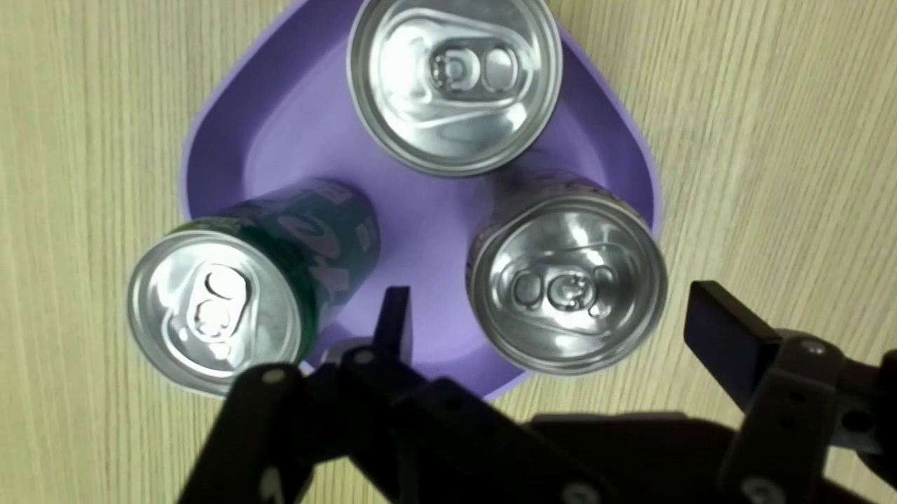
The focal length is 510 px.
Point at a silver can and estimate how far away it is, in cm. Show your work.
Position in the image: (456, 60)
Endpoints: (350, 88), (559, 88)
Apparent size = 559 - 350 = 209 px
Physical size ≈ 5.3 cm
Distance = focal length · physical size / apparent size = 510 · 5.3 / 209 = 12.9 cm
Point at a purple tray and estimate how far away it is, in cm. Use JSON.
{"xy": [278, 134], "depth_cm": 24.5}
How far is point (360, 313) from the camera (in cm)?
26.6
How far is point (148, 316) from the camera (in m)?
0.150
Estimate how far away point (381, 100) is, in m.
0.132
